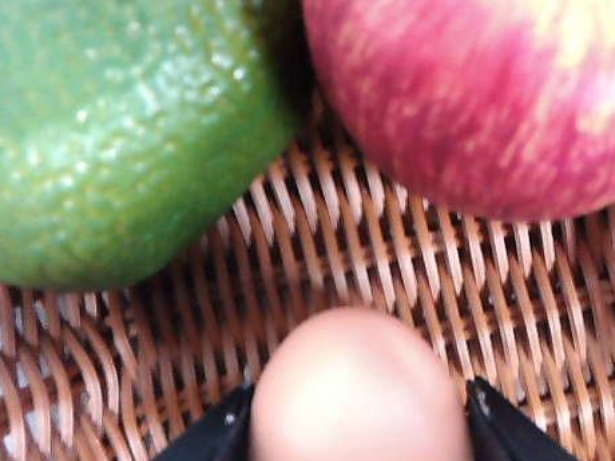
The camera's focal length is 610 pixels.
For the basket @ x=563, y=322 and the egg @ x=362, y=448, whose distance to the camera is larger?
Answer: That's the basket.
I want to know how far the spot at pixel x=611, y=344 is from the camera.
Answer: That's 0.130 m.
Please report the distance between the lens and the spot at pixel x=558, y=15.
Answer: That's 0.066 m.
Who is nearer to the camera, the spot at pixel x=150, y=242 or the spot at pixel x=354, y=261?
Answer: The spot at pixel x=150, y=242 is the nearer one.
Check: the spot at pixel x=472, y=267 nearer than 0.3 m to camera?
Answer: Yep.
